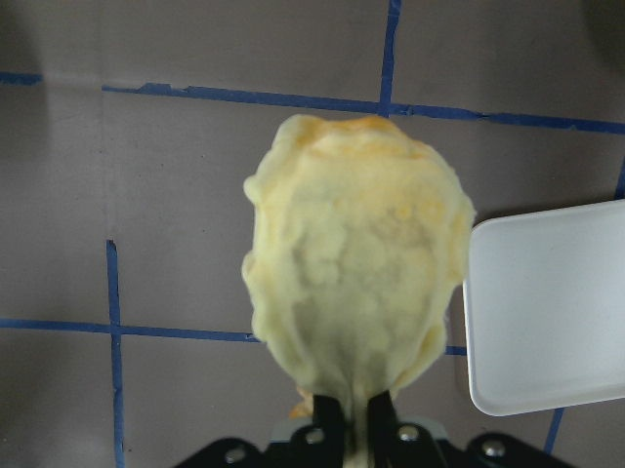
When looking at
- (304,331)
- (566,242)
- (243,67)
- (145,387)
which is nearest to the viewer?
(304,331)

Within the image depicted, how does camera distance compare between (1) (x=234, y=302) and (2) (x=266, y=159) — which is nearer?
(2) (x=266, y=159)

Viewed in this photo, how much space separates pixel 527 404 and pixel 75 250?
493mm

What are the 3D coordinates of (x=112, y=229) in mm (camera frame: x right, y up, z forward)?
(-191, 4, 430)

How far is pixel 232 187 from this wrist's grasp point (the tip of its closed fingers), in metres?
0.293

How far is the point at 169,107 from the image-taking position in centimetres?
39.9

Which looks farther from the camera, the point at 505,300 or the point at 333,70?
the point at 505,300

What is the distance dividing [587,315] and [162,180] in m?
0.441

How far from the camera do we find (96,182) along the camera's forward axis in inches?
16.40

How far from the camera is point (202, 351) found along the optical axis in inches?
18.44

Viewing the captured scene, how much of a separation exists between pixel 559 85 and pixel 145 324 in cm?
45.1

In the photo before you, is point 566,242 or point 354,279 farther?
point 566,242

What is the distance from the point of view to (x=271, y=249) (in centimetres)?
14.1

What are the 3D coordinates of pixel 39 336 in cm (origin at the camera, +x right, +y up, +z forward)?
(-27.9, -10.5, 45.9)

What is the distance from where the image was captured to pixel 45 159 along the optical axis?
409mm

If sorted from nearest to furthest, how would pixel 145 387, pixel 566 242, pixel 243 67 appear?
pixel 243 67, pixel 566 242, pixel 145 387

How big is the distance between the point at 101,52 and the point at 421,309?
370 mm

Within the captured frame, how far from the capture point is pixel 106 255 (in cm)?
43.7

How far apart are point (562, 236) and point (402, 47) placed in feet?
0.777

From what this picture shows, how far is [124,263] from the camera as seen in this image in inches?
17.31

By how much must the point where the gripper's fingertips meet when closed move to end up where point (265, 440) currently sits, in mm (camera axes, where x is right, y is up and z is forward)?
(-66, -170, 340)

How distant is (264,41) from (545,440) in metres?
0.514

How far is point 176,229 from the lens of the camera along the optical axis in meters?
0.431

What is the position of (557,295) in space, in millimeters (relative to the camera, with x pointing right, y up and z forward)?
(244, -62, 457)

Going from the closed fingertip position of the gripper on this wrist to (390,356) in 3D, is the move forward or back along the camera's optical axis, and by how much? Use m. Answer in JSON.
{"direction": "back", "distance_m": 0.022}

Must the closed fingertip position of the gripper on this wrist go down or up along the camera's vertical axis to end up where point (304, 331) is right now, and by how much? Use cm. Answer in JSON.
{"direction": "up", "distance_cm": 2.8}

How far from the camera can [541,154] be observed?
41.9cm
